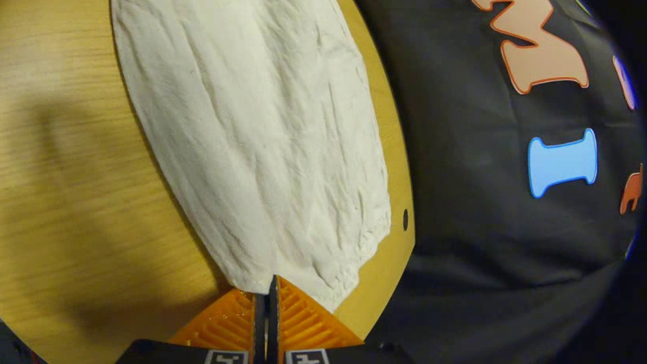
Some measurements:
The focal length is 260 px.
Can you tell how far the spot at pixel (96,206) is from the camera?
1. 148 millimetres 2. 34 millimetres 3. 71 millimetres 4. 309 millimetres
3. 71 millimetres
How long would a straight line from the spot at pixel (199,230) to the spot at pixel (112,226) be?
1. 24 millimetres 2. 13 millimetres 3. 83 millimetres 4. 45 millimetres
4. 45 millimetres
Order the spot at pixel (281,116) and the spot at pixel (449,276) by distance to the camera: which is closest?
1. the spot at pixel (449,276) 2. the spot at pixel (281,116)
2. the spot at pixel (281,116)
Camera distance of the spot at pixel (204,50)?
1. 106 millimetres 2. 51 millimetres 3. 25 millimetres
1. 106 millimetres
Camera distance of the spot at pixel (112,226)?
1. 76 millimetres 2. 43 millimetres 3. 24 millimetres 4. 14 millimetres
1. 76 millimetres
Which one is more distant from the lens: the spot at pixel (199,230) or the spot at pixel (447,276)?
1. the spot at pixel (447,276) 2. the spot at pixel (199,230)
1. the spot at pixel (447,276)
